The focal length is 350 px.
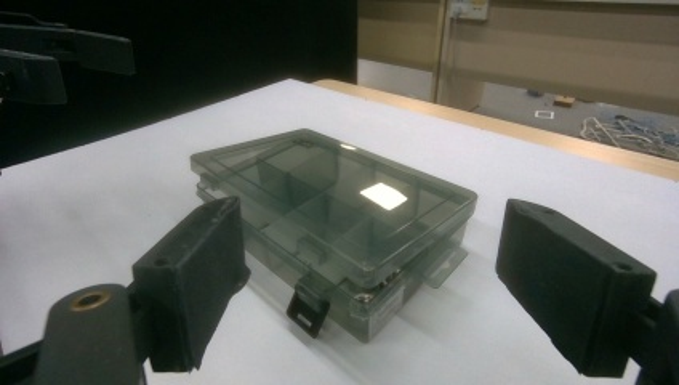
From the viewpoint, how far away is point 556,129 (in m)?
1.85

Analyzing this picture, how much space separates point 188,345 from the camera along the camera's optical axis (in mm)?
65

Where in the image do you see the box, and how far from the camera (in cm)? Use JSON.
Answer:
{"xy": [332, 214], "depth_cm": 28.7}

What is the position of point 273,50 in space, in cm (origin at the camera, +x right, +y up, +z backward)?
(-20.2, 43.4, -106.4)

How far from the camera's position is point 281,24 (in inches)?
41.66

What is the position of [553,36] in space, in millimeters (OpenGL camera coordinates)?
(837, 610, -1349)

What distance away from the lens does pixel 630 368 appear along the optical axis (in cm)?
19.6

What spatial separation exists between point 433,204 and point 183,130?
1.265 feet

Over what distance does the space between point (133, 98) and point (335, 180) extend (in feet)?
2.20

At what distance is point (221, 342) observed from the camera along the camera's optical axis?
22.2 cm

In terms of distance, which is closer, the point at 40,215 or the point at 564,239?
the point at 564,239

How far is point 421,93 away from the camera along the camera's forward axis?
2.40 metres

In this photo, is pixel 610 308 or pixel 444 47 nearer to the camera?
pixel 610 308

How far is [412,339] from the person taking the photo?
217mm

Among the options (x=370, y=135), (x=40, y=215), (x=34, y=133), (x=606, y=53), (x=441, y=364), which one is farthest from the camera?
(x=606, y=53)

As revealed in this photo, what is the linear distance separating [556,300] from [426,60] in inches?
71.14

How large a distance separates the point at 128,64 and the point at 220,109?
0.31 meters

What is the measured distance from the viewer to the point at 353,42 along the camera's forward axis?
1.38m

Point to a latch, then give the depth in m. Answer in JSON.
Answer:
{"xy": [309, 310], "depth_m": 0.216}
